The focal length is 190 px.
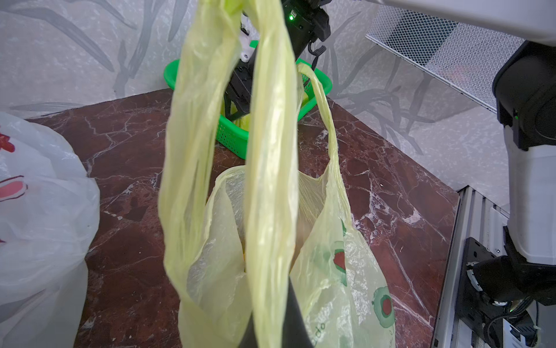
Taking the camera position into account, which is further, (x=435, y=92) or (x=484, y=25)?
(x=435, y=92)

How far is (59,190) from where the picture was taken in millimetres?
181

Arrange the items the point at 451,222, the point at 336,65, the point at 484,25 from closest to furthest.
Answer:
1. the point at 484,25
2. the point at 451,222
3. the point at 336,65

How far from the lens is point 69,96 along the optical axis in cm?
38.9

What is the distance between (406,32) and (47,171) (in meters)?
0.679

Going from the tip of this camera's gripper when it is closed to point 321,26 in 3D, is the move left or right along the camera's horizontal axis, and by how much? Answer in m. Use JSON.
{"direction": "right", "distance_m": 0.053}

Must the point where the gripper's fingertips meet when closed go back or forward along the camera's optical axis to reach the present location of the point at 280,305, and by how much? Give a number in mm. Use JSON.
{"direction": "back", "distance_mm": 30}

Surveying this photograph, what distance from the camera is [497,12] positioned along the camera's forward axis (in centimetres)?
16.8

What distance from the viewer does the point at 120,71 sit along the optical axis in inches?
16.75

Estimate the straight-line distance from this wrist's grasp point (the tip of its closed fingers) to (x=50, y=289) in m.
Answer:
0.238

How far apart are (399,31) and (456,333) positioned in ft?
1.928

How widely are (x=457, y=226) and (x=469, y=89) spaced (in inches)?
11.75

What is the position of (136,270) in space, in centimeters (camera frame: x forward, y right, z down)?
(25.6, -18.5, 12.0)

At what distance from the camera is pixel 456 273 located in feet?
1.261

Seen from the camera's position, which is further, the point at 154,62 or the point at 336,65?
the point at 336,65

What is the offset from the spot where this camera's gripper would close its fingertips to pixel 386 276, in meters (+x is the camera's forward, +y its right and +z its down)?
(0.250, 0.194, 0.122)

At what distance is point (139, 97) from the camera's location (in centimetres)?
44.6

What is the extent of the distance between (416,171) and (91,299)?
724 mm

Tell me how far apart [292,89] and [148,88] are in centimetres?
55.7

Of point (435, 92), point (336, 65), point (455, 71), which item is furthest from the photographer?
point (336, 65)

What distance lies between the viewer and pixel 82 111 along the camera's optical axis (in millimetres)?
382

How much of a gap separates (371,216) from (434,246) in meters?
0.146

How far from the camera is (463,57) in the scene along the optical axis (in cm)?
43.3

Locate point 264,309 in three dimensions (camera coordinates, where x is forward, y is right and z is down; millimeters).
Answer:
(63, -4, 41)

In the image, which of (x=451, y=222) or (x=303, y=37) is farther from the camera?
(x=451, y=222)

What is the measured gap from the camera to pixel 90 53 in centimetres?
37.4

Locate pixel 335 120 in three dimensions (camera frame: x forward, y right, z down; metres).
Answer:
(0.615, 0.185, -0.156)
